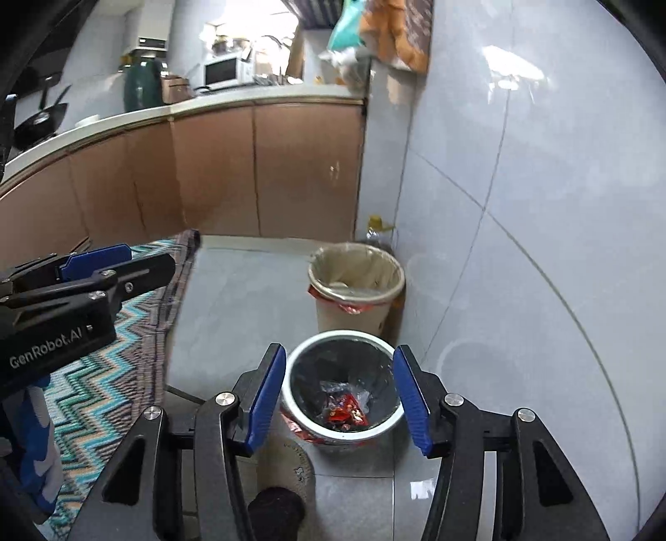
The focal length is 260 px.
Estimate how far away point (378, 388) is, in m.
0.570
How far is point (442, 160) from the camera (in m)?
0.442
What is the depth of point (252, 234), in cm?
121.5
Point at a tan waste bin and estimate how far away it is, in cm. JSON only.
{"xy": [366, 279], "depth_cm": 85.6}
